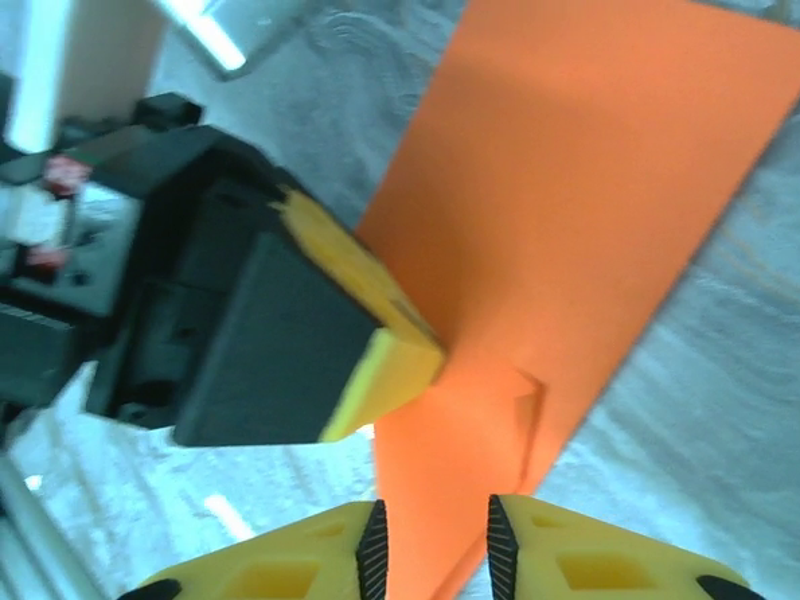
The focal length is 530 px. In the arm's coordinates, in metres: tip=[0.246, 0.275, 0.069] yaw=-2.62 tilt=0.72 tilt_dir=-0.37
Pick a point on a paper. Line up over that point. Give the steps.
Paper: pixel (578, 202)
Where the gripper would land: (539, 469)
Gap right in the image ≈ 0.015 m
Gap up in the image ≈ 0.072 m
Image right, in the arm's axes = (cos(yaw), sin(yaw)) = (cos(-2.62), sin(-2.62)) = (-0.867, -0.498)
Image up, in the arm's axes = (-sin(yaw), cos(yaw)) = (0.498, -0.867)
Move = gap right × image right + gap up × image up = 0.015 × (-0.867, -0.498) + 0.072 × (0.498, -0.867) = (0.023, -0.070) m
New position = tip + move = (0.246, 0.275) + (0.023, -0.070) = (0.269, 0.205) m
Distance to move = √(0.023² + (-0.070)²) = 0.074 m
Lined up before moving (within 0.02 m)? 0.074 ≥ 0.02, so no
